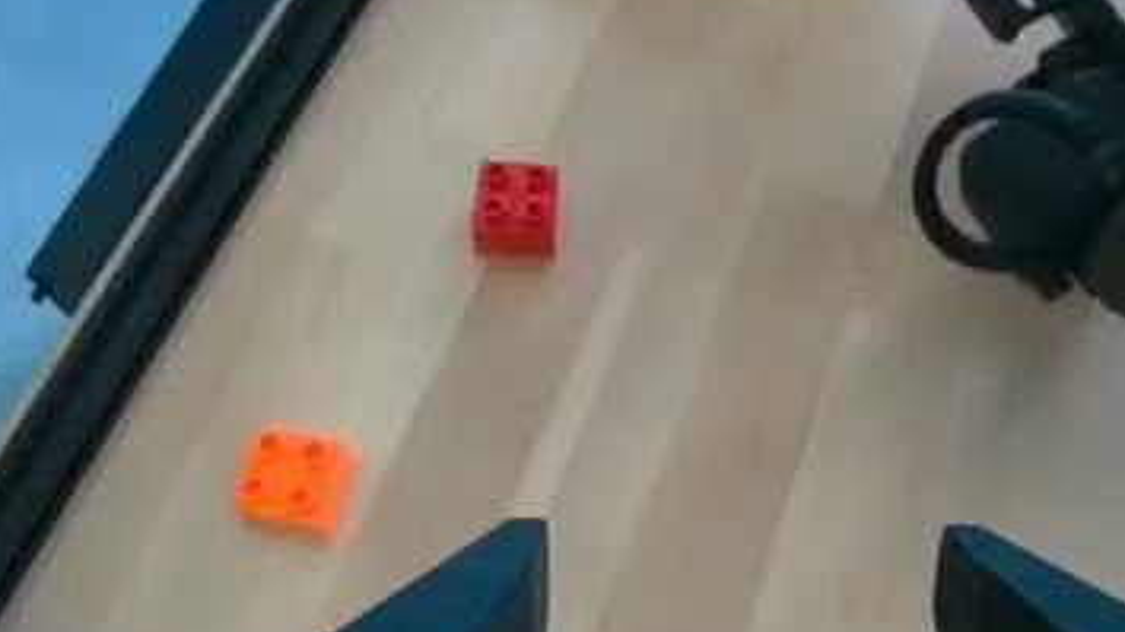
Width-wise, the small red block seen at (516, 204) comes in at 0.032 metres.
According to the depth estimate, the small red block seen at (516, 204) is 0.407 metres from the camera.
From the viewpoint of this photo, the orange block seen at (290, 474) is 0.359 metres away.
